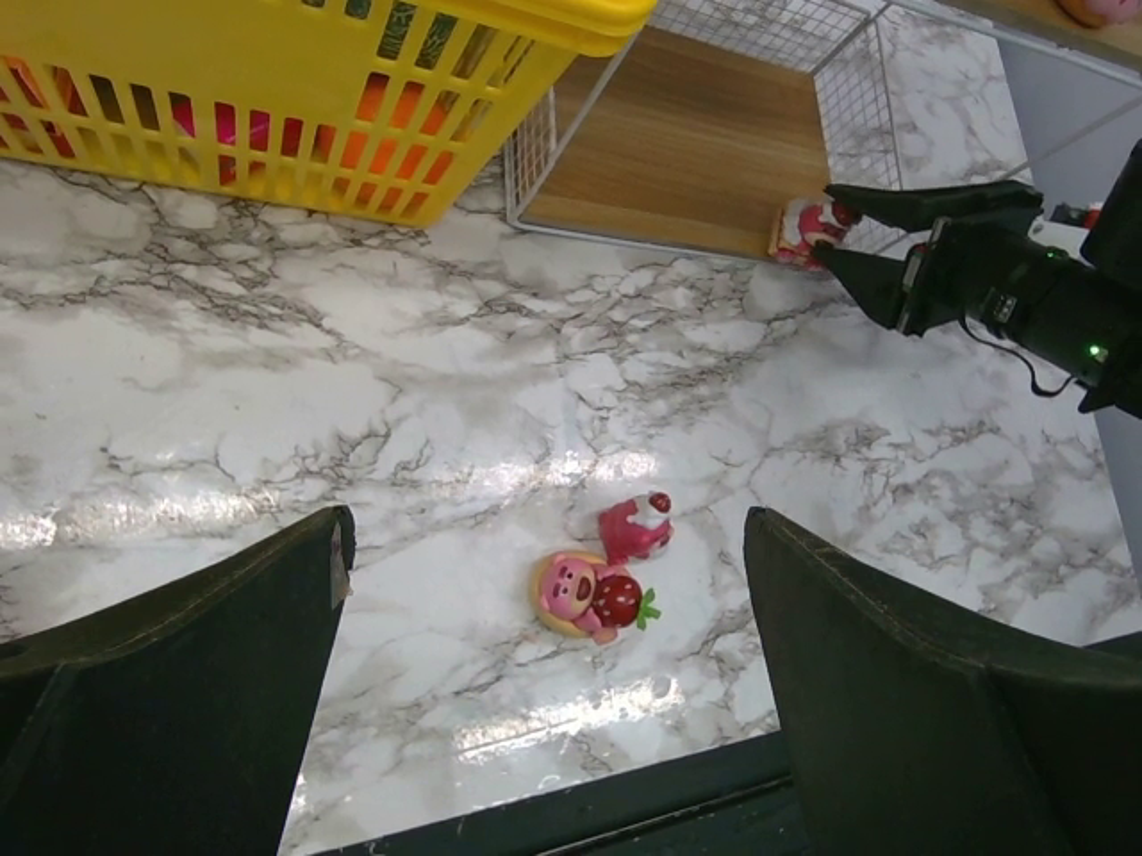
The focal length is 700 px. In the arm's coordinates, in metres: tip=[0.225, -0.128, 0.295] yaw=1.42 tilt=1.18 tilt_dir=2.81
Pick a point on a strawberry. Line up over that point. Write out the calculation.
Strawberry: pixel (620, 605)
Where the gripper would land: (367, 586)
Error right in the picture ≈ 0.136 m
Error up in the picture ≈ -0.010 m
Picture right, in the arm's axes = (cos(yaw), sin(yaw)) = (cos(1.42), sin(1.42)) = (0.150, 0.989)
Picture up, in the arm's axes = (-sin(yaw), cos(yaw)) = (-0.989, 0.150)
Move = error right × picture right + error up × picture up = 0.136 × (0.150, 0.989) + (-0.010) × (-0.989, 0.150) = (0.030, 0.133) m
Target = tip + move = (0.225, -0.128) + (0.030, 0.133) = (0.255, 0.005) m
Length of the move = √(0.030² + 0.133²) = 0.136 m
Lined up to begin with (within 0.02 m)? 0.136 ≥ 0.02, so no
